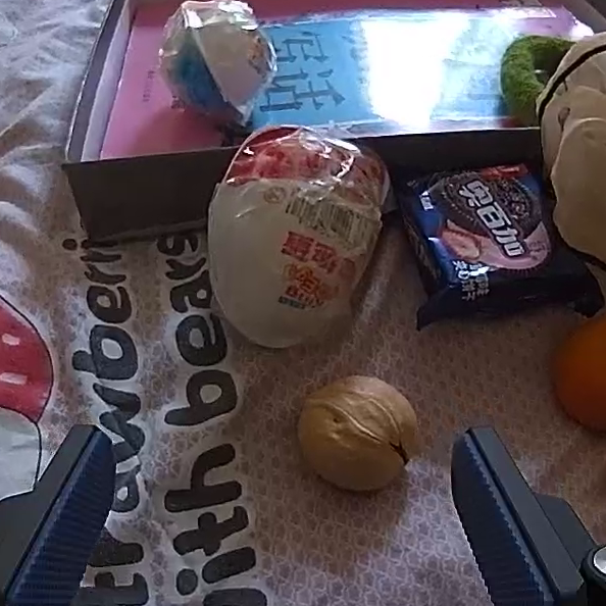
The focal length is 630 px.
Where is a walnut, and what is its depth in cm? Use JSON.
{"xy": [358, 433], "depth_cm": 16.5}
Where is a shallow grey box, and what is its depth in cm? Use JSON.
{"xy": [147, 196], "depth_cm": 23.2}
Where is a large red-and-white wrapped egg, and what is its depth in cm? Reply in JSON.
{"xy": [295, 242], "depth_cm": 17.9}
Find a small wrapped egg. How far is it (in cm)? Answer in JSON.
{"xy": [218, 63], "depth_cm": 25.1}
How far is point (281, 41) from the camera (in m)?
0.343
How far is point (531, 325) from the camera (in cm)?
20.8
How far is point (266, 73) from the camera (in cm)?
26.9
